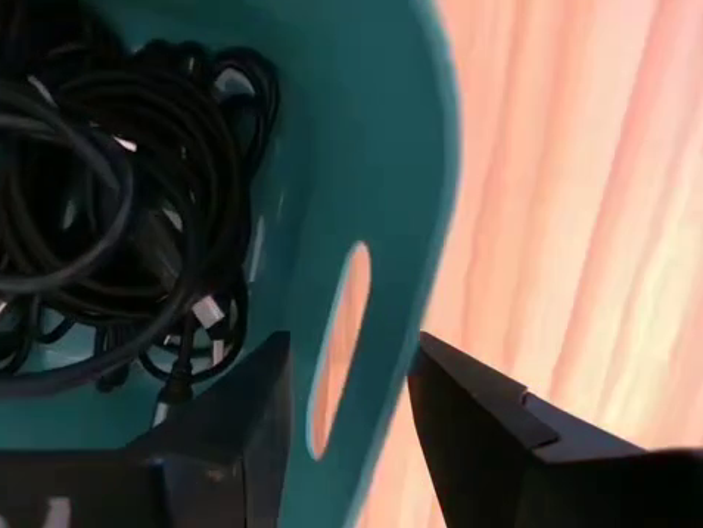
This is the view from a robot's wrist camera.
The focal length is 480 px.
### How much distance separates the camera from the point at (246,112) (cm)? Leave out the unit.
17.1

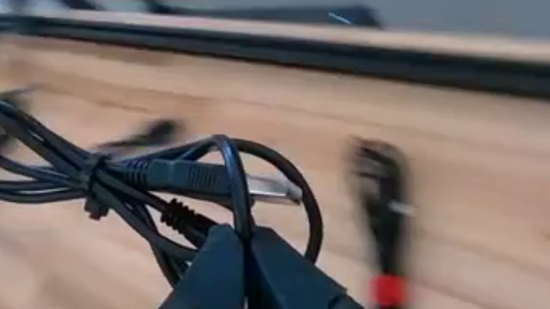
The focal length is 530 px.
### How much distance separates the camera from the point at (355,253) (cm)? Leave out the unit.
37.0

